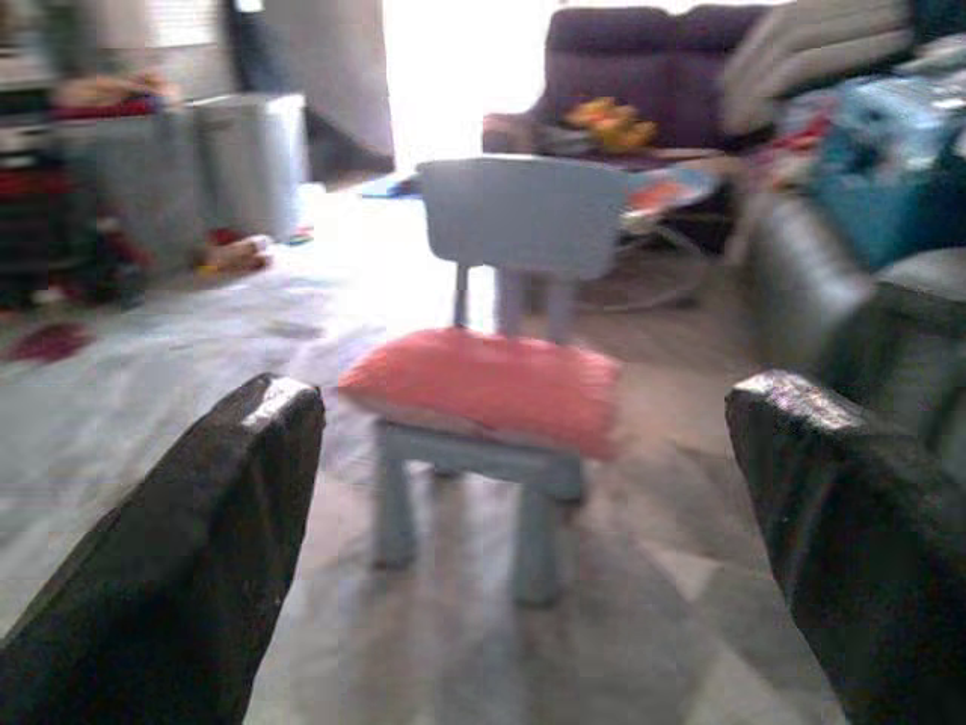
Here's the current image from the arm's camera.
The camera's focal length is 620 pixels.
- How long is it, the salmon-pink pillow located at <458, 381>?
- 0.395 m
